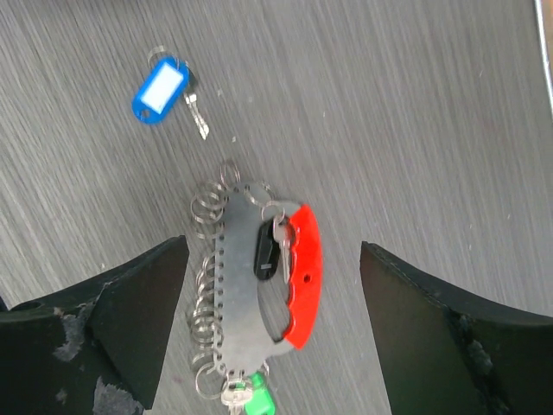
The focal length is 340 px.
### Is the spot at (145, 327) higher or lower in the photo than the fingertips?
Lower

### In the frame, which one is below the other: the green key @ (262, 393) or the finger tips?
The green key @ (262, 393)

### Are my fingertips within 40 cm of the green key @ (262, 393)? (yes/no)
Yes

